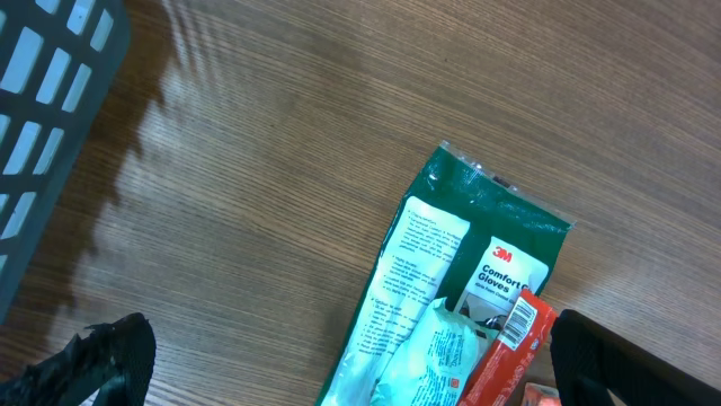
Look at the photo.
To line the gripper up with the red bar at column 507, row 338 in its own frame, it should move 9.7 cm right and 11.3 cm down.
